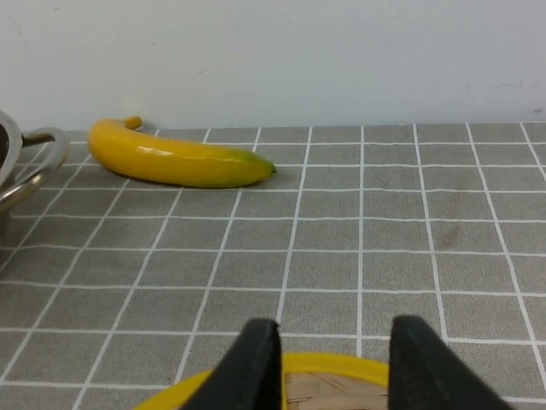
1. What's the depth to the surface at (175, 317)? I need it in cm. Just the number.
38.2
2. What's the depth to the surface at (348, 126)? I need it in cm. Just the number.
58.3
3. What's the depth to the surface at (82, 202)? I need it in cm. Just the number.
50.4
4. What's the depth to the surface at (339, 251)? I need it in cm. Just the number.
42.0
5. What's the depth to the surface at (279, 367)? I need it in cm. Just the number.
10.7
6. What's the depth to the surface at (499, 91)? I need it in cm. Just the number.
55.1
